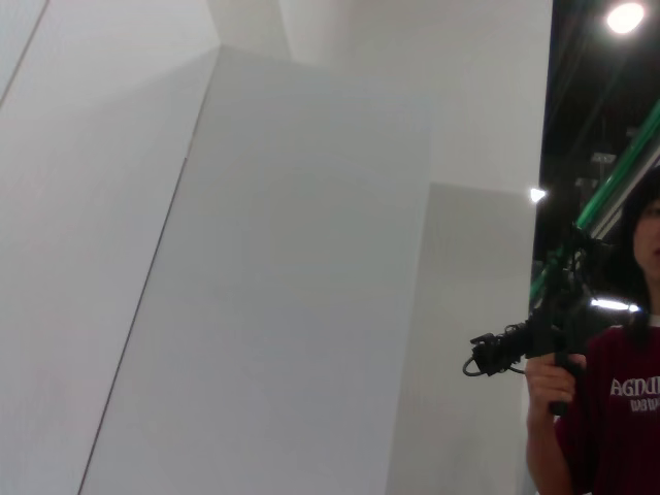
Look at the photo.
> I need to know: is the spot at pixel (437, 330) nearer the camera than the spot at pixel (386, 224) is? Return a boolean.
false
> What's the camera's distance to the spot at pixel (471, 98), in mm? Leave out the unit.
2382
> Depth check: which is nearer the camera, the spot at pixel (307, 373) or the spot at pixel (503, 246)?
spot at pixel (307, 373)
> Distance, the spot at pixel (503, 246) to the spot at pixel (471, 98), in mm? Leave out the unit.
596
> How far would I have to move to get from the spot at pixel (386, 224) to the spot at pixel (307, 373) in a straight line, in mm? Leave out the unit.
263
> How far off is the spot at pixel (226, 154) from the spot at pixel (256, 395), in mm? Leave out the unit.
383
